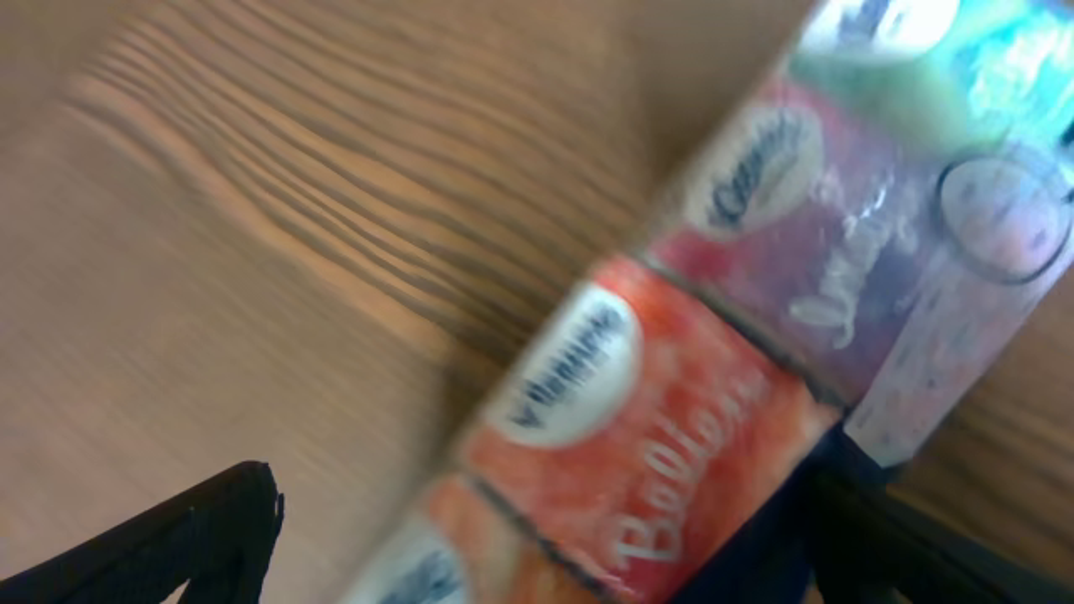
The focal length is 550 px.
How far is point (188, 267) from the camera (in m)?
0.20
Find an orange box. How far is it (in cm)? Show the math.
Pixel: (646, 430)
Edge pixels: (535, 340), (743, 520)
Size in the image = sqrt((743 - 535)**2 + (520 - 340)**2) = 275 px
Physical size ~ 5.2 cm
Depth = focal length * physical size / size in the image = 550 * 5.2 / 275 = 10.4 cm
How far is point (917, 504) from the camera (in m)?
0.15
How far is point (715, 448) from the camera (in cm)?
10.1
